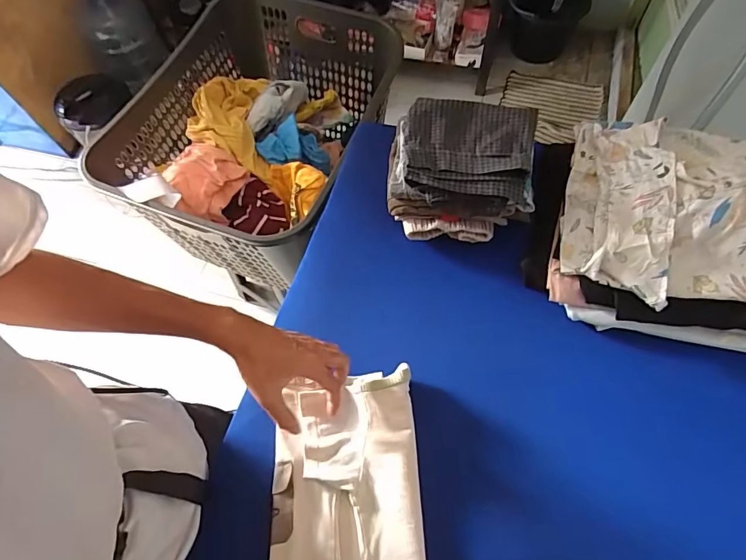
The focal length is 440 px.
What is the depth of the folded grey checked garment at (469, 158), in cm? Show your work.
Endpoints: (403, 146), (533, 146)
Actual size ≈ 17.1 cm
Size in pixels = 533 - 403 = 130 px
Distance from the camera = focal length * actual size / size in pixels = 440 * 17.1 / 130 = 57.9 cm
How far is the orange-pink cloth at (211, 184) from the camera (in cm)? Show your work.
Endpoints: (168, 165), (232, 198)
Actual size ≈ 13.6 cm
Size in pixels = sqrt((232 - 168)^2 + (198 - 165)^2) = 72 px
Distance from the camera = focal length * actual size / size in pixels = 440 * 13.6 / 72 = 83.1 cm
